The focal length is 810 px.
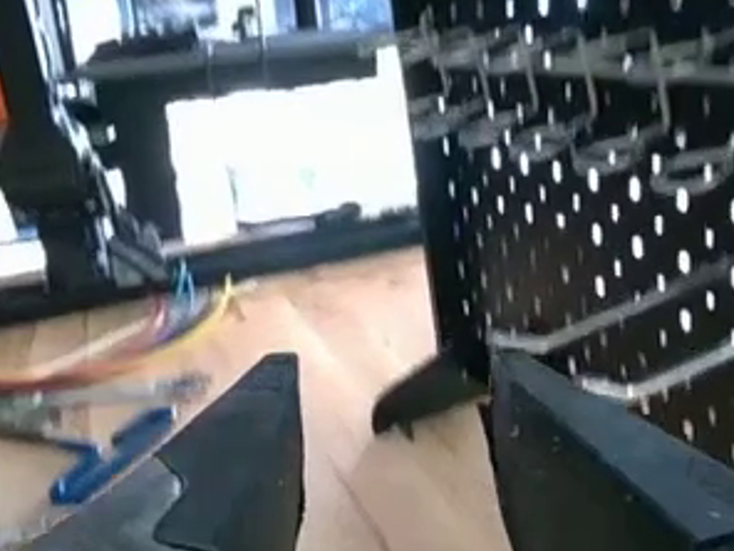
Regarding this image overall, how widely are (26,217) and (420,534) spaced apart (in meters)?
0.489

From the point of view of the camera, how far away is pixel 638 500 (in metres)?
0.067

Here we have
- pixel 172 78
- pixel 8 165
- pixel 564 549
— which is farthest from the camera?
pixel 172 78

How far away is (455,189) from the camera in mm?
455

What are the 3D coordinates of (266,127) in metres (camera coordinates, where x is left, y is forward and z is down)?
(0.140, 1.103, -0.205)

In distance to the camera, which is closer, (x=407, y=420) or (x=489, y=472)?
(x=489, y=472)

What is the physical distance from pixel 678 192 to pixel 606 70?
0.057m

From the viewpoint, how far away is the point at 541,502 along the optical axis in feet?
0.284

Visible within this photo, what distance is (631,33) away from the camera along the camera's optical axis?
0.309 meters

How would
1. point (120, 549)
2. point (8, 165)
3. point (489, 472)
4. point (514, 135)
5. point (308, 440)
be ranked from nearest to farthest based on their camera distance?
1. point (120, 549)
2. point (514, 135)
3. point (489, 472)
4. point (308, 440)
5. point (8, 165)

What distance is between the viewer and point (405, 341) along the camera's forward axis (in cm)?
60.2

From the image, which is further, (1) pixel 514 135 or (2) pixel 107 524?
(1) pixel 514 135

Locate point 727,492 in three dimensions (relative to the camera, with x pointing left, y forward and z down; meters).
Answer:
(-0.030, 0.068, 0.018)

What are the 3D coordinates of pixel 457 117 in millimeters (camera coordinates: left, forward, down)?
(-47, 422, -83)

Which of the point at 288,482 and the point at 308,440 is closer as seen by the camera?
the point at 288,482

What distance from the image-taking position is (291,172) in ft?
3.595

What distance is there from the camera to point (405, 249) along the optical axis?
2.678 feet

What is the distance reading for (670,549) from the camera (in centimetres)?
6.2

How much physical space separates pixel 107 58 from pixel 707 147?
37.12 inches

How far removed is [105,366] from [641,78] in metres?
0.441

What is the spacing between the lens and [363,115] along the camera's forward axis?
1.162 m

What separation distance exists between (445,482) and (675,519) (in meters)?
0.373

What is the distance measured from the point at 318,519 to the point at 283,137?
2.534ft
